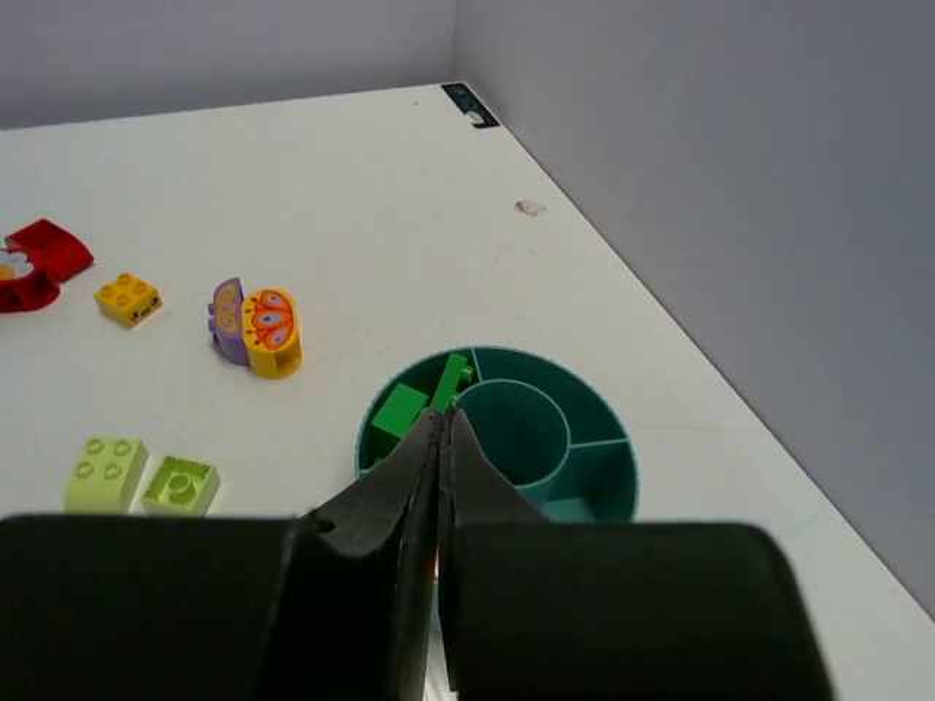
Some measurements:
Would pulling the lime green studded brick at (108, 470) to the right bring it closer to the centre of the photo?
yes

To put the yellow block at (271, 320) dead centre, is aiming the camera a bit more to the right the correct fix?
no

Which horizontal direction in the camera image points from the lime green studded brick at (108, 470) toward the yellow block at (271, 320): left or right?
right

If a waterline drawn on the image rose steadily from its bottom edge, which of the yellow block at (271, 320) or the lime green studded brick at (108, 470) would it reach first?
the lime green studded brick

